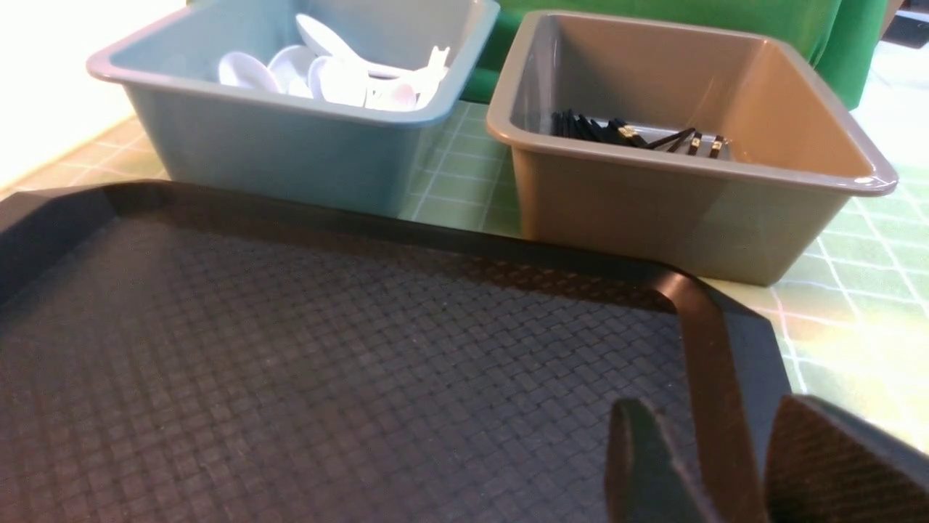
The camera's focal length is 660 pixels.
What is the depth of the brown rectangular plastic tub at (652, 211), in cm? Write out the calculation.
True size ≈ 20.9 cm
Edge pixels: (486, 117), (897, 181)
Size in pixels = sqrt((897 - 486)^2 + (181 - 117)^2) = 416 px
Depth = focal length * true size / size in pixels = 660 * 20.9 / 416 = 33.2 cm
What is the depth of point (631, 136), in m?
0.53
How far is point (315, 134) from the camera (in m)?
0.37
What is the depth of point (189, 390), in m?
0.30
